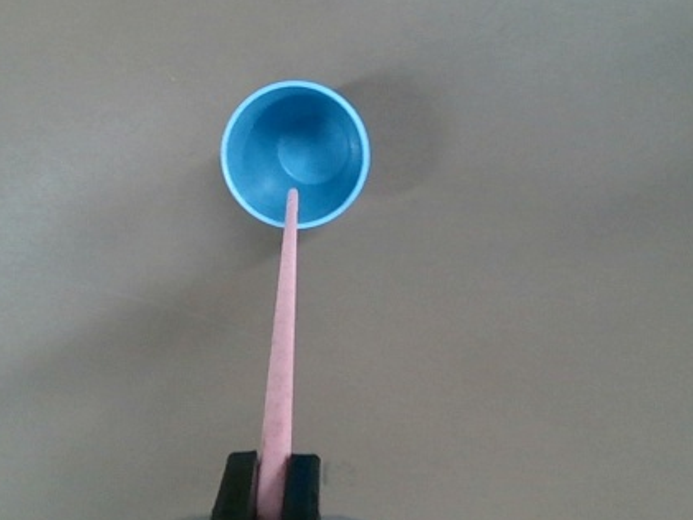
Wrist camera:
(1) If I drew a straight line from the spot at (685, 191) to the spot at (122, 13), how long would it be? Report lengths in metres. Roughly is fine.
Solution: 0.40 metres
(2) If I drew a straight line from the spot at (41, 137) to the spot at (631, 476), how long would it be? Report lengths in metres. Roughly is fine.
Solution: 0.50 metres
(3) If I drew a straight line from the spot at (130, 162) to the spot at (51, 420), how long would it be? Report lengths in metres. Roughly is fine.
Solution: 0.22 metres
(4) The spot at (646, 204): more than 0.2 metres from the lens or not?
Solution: yes
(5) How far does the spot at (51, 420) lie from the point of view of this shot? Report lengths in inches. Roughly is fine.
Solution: 20 inches
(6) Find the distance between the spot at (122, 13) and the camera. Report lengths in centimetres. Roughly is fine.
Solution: 42 centimetres
